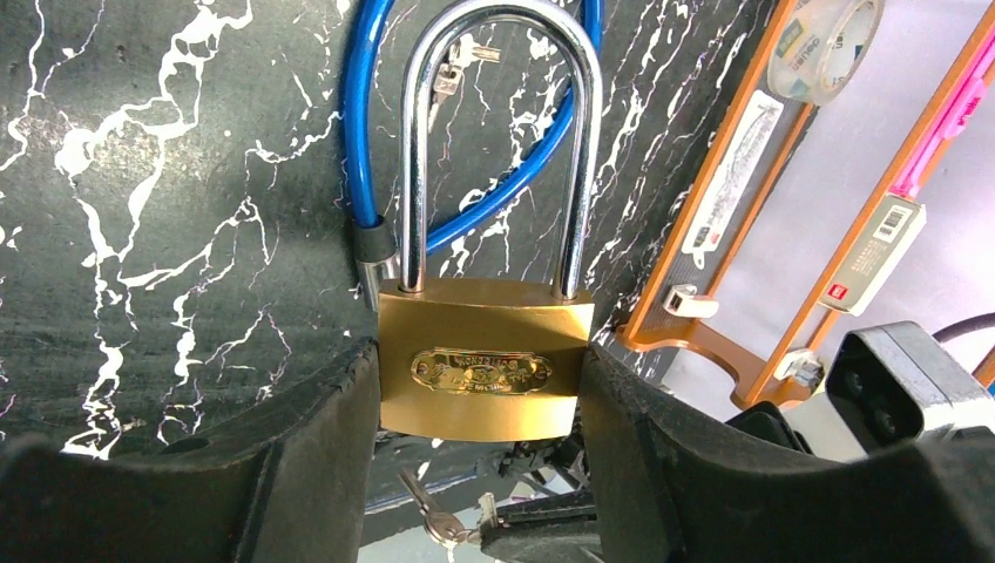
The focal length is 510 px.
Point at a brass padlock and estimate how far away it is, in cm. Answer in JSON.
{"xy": [481, 337], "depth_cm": 13.1}
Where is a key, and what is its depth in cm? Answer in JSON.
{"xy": [444, 527], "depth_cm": 20.6}
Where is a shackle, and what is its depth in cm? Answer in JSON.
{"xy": [437, 32], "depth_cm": 10.9}
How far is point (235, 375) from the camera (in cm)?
30.4
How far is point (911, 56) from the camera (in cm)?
62.7
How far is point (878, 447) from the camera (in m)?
0.186
